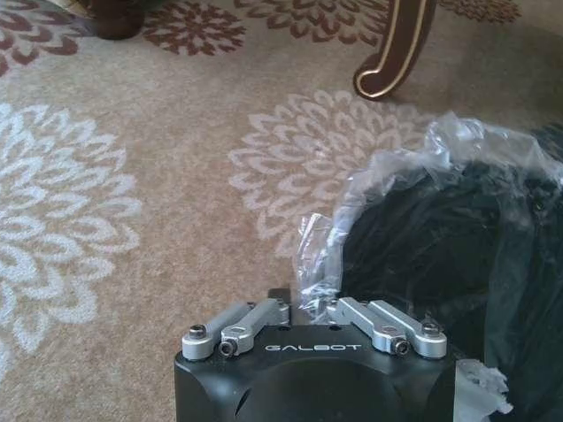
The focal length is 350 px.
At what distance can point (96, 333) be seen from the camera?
382mm

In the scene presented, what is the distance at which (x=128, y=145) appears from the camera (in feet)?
1.78

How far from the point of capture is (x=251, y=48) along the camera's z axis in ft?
2.43

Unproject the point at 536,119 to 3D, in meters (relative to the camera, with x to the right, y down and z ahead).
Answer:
(0.535, -0.192, 0.725)

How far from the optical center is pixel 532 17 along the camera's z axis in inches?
40.23

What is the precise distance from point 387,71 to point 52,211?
1.924 feet

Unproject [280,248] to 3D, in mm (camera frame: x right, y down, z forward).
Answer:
(-2, 50, 473)

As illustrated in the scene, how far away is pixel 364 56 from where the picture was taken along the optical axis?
77.9cm

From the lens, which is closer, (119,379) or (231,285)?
(119,379)

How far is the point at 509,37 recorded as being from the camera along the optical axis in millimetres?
927

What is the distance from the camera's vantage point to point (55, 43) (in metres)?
0.66

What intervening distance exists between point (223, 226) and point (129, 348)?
186 mm

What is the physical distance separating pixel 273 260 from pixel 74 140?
0.36 metres

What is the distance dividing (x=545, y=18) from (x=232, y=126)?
106.0 cm

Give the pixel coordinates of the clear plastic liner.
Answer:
[322,247]

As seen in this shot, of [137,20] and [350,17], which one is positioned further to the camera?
[350,17]

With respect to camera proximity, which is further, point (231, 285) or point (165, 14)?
point (165, 14)

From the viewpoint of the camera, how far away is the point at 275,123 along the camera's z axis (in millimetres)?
616
